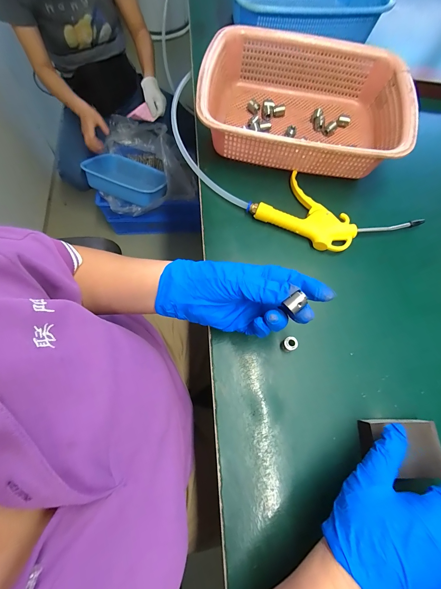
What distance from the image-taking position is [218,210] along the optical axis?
38.2 cm

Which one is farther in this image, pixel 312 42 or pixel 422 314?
pixel 312 42

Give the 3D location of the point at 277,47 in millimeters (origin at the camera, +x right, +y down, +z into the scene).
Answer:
(88, -379, 412)

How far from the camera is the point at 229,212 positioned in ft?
1.247

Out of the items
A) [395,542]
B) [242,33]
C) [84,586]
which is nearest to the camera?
[84,586]

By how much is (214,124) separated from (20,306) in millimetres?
299

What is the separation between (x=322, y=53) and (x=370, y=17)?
0.146 metres

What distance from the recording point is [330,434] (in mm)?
289

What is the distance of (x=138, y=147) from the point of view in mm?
1107

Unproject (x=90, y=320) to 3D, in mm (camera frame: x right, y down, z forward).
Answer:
(-110, 22, 227)

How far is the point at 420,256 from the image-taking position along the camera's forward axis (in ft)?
1.218

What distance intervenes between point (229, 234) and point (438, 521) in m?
0.337

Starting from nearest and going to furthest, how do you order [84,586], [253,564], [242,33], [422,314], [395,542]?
[84,586] → [395,542] → [253,564] → [422,314] → [242,33]

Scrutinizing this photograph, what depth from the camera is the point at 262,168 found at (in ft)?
1.349

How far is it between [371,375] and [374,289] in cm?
11.4

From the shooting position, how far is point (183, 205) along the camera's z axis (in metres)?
1.115

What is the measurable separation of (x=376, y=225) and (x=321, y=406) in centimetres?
25.7

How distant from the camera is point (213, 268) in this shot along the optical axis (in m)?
0.255

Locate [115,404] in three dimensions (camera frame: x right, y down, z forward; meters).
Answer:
(-0.083, 0.087, 0.212)

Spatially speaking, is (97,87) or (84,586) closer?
(84,586)

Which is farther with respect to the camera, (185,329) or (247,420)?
(185,329)

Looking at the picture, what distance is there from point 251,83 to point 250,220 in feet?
0.850

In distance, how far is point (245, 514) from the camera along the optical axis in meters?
0.261
